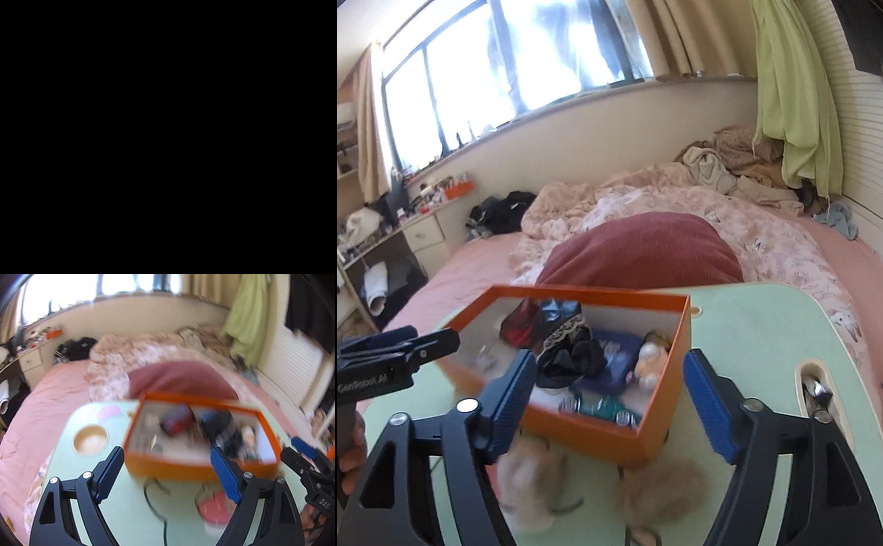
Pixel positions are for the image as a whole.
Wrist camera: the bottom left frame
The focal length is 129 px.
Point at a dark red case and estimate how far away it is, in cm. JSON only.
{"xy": [178, 424], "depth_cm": 19.6}
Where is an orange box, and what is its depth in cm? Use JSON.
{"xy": [188, 467], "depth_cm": 13.0}
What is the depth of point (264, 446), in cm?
18.1
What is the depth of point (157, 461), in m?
0.128
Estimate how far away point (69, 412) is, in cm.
46.3
